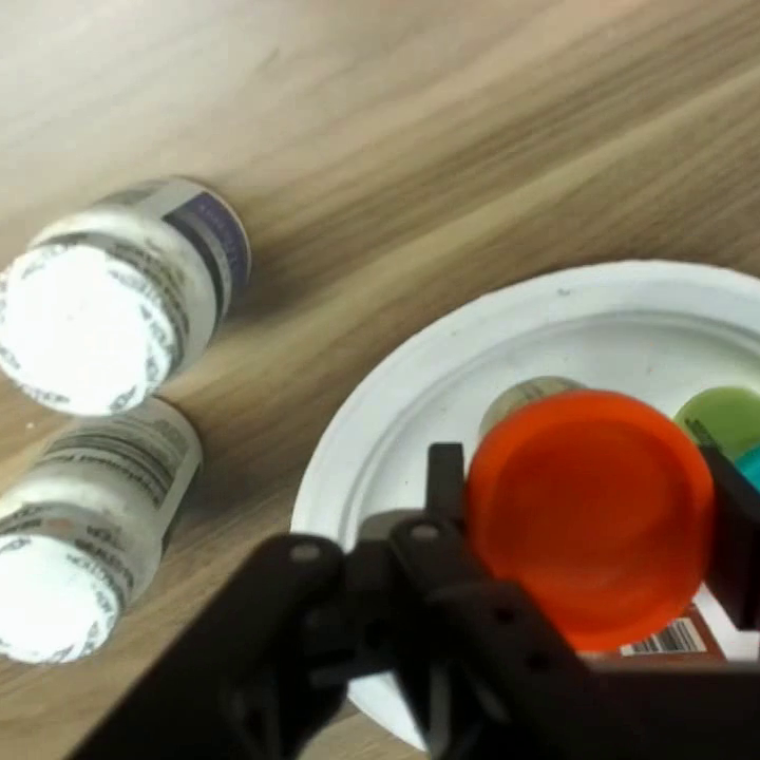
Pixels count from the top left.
- the white bottle located at (62, 563) vs the green cup located at (728, 418), which is further away
[A] the white bottle
[B] the green cup
- B
- Can you estimate how long the white bottle located at (62, 563) is?
[A] 148mm
[B] 87mm
[C] 52mm
- B
- Estimate the white bottle located at (62, 563)'s real width, not how big it looks in the image.
[A] 12mm
[B] 18mm
[C] 28mm
[D] 43mm
- D
